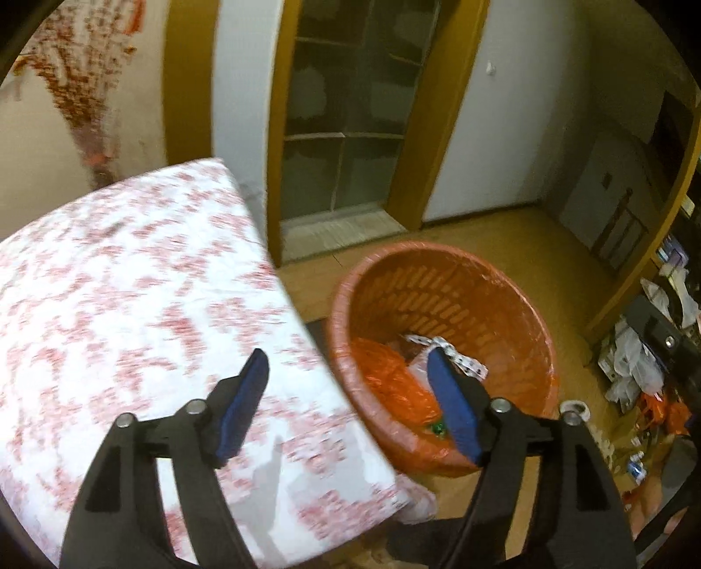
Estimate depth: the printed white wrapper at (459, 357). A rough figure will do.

36 centimetres

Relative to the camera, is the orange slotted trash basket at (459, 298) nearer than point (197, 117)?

yes

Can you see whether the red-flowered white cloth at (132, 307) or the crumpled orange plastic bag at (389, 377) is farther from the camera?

the crumpled orange plastic bag

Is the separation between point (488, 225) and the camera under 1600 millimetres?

no

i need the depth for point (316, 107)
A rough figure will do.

110 centimetres

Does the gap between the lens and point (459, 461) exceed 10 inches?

no

